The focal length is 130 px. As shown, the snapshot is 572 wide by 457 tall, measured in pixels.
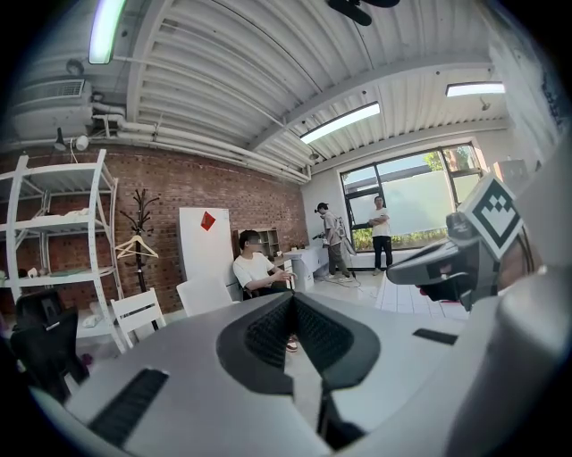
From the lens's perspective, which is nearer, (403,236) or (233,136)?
(233,136)

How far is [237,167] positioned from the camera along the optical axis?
2278 millimetres

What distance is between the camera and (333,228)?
256.8cm

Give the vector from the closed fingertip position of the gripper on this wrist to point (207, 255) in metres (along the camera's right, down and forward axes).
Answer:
(-0.792, 0.217, 1.098)

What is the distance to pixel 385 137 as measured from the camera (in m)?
2.201

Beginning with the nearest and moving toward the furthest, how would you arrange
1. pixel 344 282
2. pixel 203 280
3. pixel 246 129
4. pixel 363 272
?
pixel 203 280, pixel 246 129, pixel 344 282, pixel 363 272

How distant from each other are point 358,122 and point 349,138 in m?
0.483

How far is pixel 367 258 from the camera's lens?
2.854 metres

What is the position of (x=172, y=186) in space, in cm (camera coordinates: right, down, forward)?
(-152.4, -54.4, 143.2)

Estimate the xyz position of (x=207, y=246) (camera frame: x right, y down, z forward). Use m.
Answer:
(-0.788, 0.184, 1.220)

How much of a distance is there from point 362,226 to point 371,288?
162.2cm

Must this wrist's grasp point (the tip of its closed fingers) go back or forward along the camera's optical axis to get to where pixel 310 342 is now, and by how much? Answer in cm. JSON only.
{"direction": "back", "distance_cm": 3.1}

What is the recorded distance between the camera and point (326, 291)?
2.281 m

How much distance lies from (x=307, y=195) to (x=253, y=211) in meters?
1.863

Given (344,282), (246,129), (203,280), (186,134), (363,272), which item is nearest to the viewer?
(203,280)

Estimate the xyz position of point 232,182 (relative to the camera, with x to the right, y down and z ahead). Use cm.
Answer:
(-94.6, -78.7, 218.0)

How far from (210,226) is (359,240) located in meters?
3.257

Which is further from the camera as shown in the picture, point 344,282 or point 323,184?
point 323,184

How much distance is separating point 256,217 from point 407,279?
2.482m

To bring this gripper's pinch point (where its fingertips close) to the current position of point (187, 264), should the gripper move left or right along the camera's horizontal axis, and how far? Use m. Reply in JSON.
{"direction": "left", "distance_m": 0.918}

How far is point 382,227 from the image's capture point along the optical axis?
2352mm

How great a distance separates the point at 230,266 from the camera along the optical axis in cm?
137.3

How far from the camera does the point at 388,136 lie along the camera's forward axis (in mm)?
2159

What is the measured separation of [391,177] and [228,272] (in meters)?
3.710

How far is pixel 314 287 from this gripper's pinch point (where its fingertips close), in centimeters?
272.6

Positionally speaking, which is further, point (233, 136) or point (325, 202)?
point (325, 202)

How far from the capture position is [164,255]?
4.253 ft
